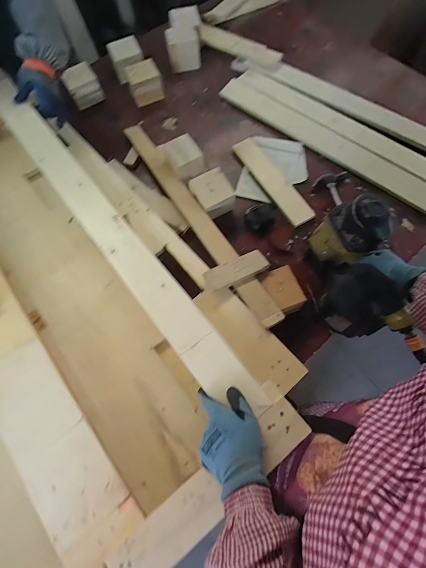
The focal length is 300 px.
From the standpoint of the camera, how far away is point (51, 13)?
0.747 meters

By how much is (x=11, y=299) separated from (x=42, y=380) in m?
0.168

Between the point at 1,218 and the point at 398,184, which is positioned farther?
the point at 398,184

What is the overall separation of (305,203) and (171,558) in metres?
0.761

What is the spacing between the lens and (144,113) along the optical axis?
97.6cm

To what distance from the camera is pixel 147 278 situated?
1.737ft

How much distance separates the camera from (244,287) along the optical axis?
2.079 feet

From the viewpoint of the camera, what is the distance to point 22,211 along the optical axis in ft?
2.310

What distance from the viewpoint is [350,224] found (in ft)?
1.726

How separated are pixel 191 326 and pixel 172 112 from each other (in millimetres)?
767

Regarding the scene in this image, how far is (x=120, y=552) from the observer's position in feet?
1.296

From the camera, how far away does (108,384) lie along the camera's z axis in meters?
0.559

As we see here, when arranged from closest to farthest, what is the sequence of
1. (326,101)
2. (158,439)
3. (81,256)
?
(158,439) < (81,256) < (326,101)

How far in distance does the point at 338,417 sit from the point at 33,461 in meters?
0.479

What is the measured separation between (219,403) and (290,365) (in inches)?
7.47

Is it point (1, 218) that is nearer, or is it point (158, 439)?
point (158, 439)

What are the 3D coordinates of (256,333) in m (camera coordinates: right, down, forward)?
(0.087, 0.098, 0.595)

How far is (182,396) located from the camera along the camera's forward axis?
0.547m

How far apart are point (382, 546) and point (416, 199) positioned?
2.744 feet

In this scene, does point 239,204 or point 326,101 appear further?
point 326,101

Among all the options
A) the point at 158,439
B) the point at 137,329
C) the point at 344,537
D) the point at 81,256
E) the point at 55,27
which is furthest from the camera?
the point at 55,27

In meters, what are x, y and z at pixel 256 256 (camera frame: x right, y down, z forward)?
(0.096, -0.061, 0.662)

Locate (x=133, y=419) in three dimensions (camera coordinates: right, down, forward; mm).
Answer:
(-142, 242, 533)
